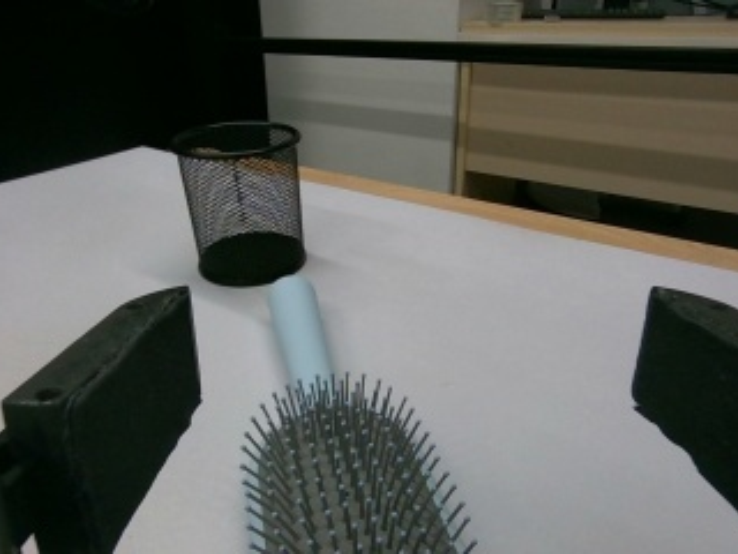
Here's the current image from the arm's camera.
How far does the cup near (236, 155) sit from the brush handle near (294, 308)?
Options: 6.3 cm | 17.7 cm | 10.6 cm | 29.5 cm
10.6 cm
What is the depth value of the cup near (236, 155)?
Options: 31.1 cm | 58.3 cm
31.1 cm
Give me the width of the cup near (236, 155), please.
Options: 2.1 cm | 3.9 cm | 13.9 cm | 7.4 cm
7.4 cm
